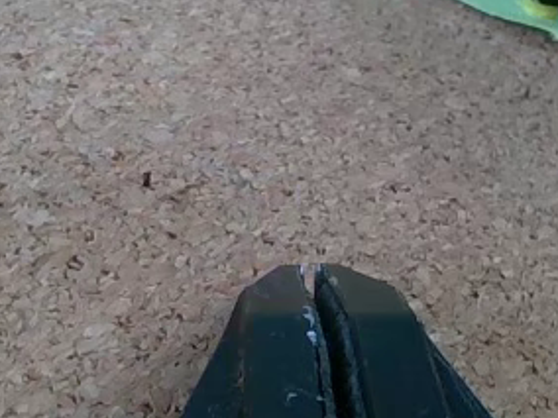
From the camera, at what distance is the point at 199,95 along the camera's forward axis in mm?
137

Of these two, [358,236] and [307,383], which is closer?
[307,383]

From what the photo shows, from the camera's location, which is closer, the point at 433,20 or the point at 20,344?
the point at 20,344

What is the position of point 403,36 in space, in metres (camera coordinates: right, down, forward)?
(0.024, -0.034, 0.154)

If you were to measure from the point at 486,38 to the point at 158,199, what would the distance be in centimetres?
7.7

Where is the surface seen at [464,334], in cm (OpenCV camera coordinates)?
(2.6, 1.8, 11.1)

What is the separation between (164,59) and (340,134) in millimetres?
36

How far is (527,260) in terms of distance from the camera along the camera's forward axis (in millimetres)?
121

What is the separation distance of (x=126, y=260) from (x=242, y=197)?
0.071 ft

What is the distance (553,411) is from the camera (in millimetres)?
105

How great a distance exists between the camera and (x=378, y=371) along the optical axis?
0.07 metres

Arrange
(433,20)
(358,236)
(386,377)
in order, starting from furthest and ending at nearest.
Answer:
1. (433,20)
2. (358,236)
3. (386,377)

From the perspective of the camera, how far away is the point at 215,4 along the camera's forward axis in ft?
0.51

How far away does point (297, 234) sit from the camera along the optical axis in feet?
0.39

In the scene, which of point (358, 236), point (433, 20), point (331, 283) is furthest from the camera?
point (433, 20)

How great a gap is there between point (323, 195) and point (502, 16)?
0.210 ft

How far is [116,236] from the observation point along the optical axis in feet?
0.38

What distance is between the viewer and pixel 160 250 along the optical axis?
115mm

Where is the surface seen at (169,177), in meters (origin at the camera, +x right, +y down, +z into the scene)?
(-0.018, -0.005, 0.124)

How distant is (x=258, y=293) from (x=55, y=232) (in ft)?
0.12

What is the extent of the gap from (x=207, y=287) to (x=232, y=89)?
4.3cm

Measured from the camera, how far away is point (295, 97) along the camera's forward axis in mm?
139

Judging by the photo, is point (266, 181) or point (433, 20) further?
point (433, 20)
